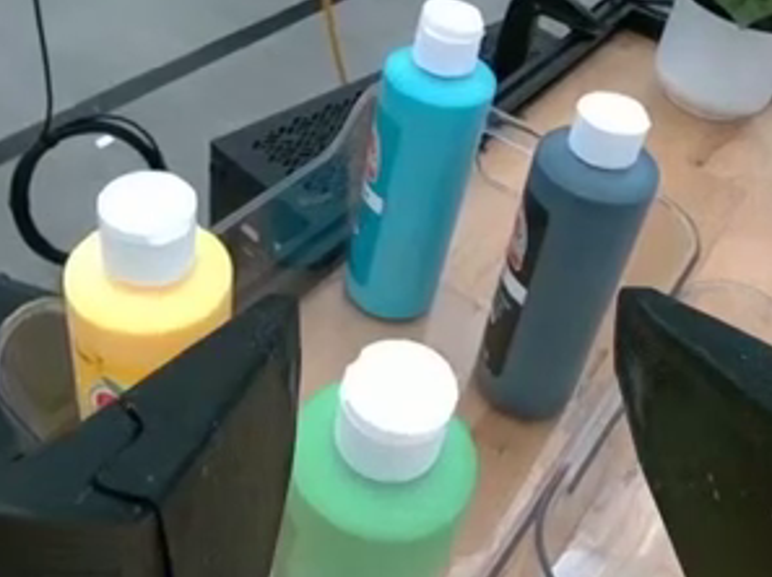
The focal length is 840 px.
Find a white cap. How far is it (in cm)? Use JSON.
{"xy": [398, 391], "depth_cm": 19.8}
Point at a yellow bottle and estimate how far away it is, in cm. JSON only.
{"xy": [149, 269], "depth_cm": 23.7}
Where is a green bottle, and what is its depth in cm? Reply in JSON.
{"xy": [386, 450], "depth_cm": 19.7}
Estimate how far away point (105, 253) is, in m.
0.239
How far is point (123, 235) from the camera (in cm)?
23.1
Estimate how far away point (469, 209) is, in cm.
52.2
